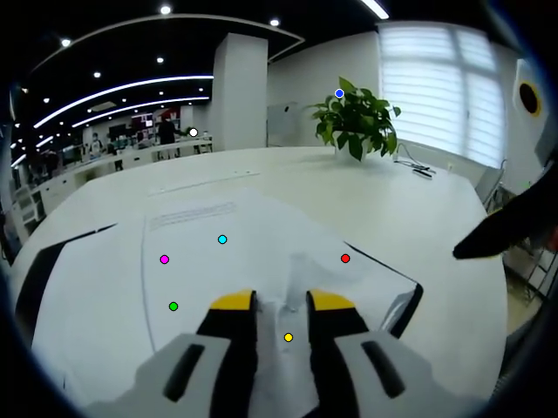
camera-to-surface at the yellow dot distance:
9 centimetres.
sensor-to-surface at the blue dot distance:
225 centimetres.
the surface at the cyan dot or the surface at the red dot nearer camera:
The surface at the red dot.
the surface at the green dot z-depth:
10 centimetres.
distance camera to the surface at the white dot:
471 centimetres.
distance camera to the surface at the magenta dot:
14 centimetres.
